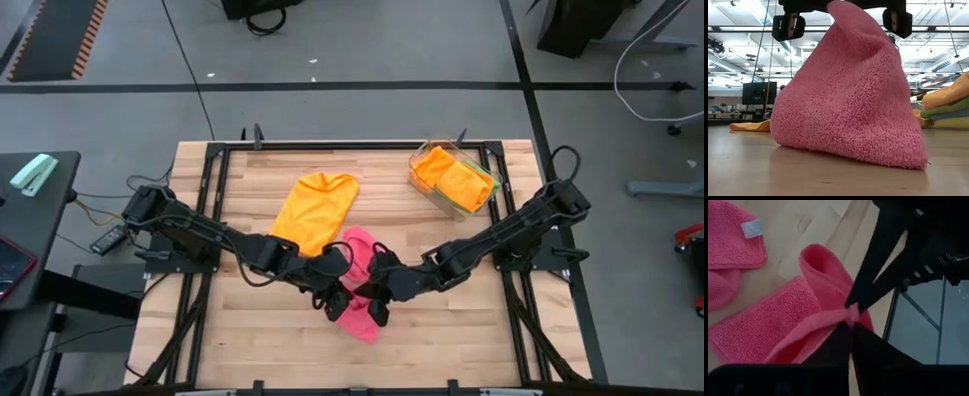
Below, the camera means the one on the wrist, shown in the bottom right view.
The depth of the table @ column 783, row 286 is 253 mm.
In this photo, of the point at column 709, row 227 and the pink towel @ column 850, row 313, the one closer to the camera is the pink towel @ column 850, row 313.
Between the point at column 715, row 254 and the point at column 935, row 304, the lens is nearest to the point at column 715, row 254.
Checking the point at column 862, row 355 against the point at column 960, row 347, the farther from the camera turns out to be the point at column 960, row 347.
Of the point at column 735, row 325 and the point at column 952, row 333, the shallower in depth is the point at column 735, row 325.
